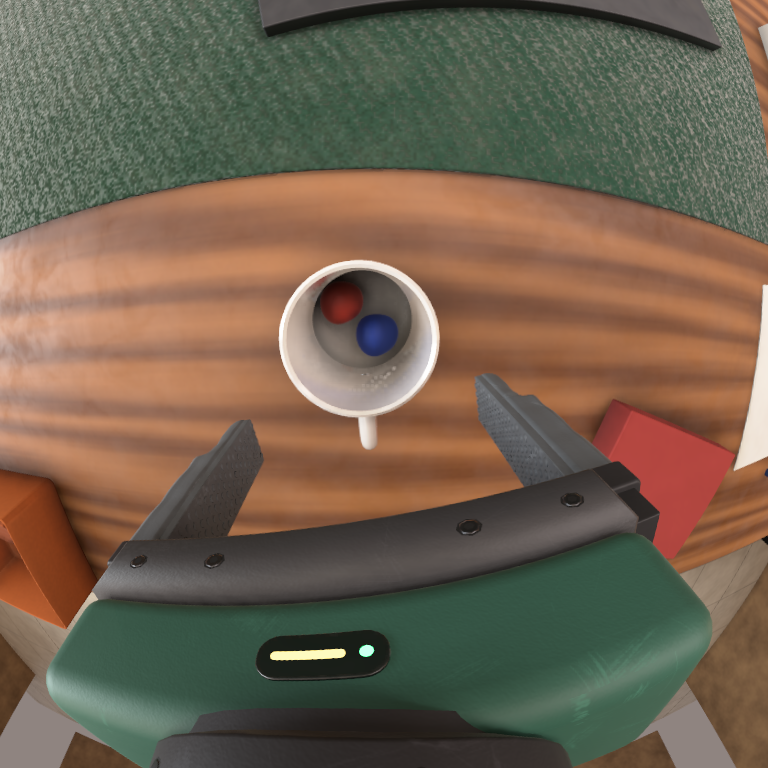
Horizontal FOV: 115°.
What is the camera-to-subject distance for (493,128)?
0.824 ft

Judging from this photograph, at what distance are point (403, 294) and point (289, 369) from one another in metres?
0.120

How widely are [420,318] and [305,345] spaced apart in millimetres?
80

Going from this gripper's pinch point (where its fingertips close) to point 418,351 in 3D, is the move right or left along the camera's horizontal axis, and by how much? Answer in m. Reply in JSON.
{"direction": "right", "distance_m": 0.032}

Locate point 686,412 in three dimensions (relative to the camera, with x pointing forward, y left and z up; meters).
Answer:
(0.342, -0.345, -0.033)

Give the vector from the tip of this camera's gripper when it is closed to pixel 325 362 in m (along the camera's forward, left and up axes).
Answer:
(0.098, 0.034, 0.034)

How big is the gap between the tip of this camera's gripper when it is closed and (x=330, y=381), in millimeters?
79

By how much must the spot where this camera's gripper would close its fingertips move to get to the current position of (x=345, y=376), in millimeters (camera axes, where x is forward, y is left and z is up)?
(95, 19, 23)

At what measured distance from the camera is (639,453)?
312mm

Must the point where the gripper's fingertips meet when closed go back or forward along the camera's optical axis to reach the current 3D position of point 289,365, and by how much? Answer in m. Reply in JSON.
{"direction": "forward", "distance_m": 0.028}

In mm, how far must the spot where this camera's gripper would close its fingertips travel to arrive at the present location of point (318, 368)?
89

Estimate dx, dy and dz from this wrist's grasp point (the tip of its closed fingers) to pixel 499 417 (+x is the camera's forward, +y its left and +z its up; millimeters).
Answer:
(-38, -55, 5)

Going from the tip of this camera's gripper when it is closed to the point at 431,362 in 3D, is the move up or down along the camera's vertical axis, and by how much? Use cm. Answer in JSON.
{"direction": "up", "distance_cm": 3.0}

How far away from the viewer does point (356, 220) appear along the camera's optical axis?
0.278 metres

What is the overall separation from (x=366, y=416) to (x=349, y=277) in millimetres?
119

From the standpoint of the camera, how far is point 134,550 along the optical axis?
71mm

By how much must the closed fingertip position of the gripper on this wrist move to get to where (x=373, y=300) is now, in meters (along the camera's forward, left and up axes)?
(0.107, -0.001, 0.082)

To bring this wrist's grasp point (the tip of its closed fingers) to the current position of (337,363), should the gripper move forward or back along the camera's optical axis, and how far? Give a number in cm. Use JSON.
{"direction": "forward", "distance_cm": 11.6}

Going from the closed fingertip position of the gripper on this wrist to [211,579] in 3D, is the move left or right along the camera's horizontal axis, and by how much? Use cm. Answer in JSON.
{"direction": "left", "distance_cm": 2.3}

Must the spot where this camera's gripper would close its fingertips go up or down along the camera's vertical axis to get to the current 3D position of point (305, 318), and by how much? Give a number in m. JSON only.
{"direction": "up", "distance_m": 0.064}
